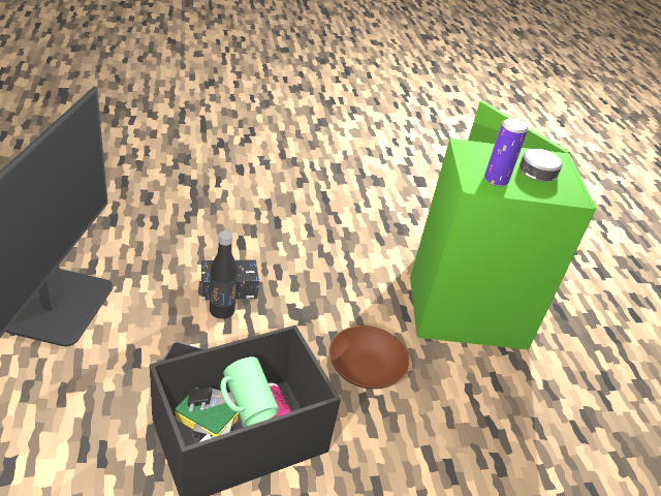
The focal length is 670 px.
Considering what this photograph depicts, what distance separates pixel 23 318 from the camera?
4.866ft

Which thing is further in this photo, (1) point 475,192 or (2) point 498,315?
(2) point 498,315

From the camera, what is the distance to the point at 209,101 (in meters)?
2.38

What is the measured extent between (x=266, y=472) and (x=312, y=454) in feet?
0.32

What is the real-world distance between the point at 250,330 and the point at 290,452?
0.37 m

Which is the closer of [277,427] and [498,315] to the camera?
[277,427]

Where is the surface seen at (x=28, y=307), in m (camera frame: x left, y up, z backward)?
(0.686, -0.135, -1.511)

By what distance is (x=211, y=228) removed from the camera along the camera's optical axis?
1.83 m

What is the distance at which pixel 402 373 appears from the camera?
1.48 m

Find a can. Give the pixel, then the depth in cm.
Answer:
(505, 152), 133.0 cm

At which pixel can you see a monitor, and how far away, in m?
(50,226), 1.393 m

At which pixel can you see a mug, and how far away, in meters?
(249, 392), 1.223 meters

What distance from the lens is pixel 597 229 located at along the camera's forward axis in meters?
2.09

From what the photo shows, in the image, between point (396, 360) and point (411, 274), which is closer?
point (396, 360)

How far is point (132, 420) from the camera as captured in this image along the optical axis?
133.3cm

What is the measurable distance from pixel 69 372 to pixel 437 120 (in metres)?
1.64

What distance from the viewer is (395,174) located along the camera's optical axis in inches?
85.78

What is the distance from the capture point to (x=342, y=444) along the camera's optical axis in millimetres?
1355

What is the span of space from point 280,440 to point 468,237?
574 mm

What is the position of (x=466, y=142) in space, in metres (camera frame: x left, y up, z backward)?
(-0.309, 0.241, -1.514)
